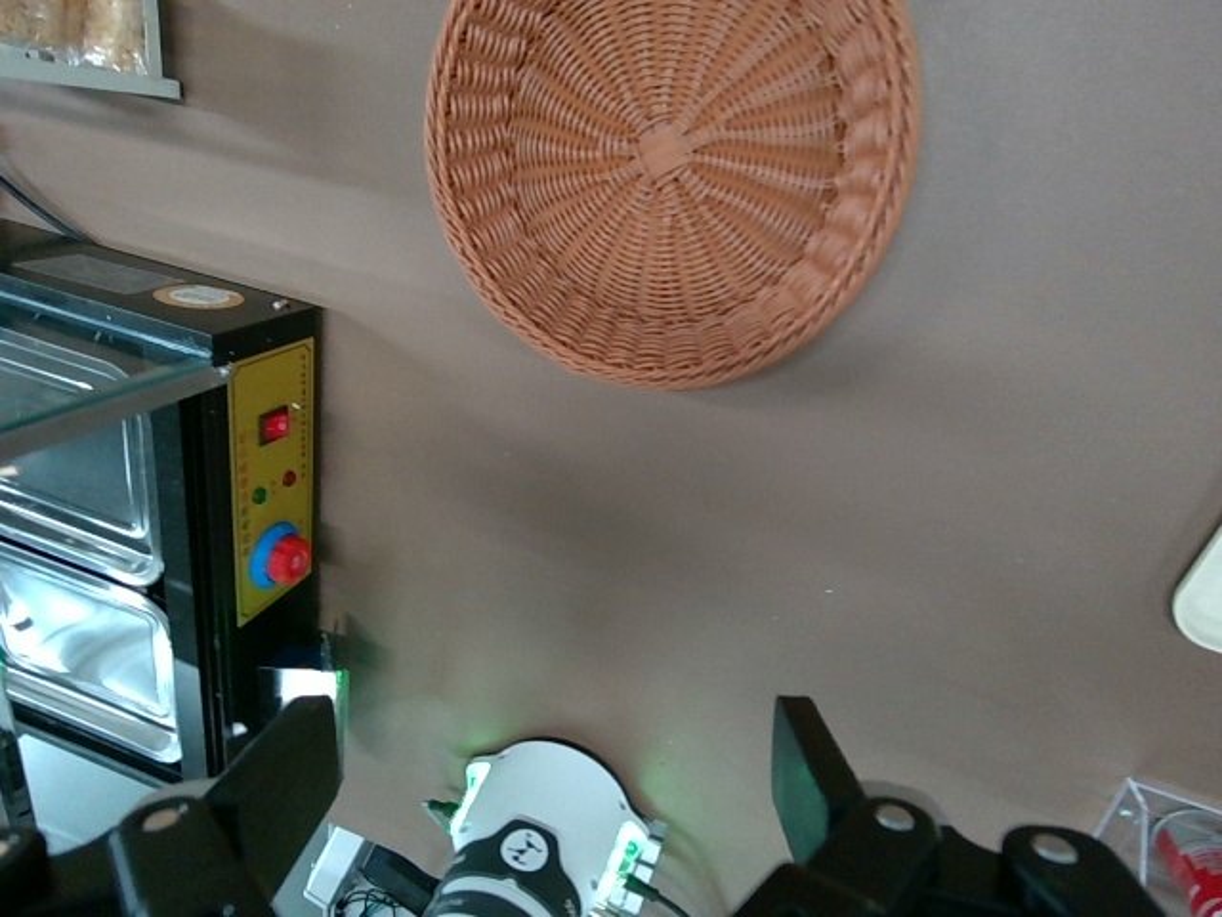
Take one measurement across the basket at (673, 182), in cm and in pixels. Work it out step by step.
Physical span ≈ 29.0 cm
Edge pixels: (434, 194), (907, 194)
Apparent span = 907 - 434 = 473 px
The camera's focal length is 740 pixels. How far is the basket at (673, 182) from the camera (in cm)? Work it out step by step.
Distance from the camera = focal length · physical span / apparent span = 740 · 29.0 / 473 = 45.4 cm
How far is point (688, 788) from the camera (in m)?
0.68
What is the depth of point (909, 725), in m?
0.59
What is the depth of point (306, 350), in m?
0.59
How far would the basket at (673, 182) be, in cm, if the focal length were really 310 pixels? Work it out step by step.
Distance from the camera = focal length · physical span / apparent span = 310 · 29.0 / 473 = 19.0 cm
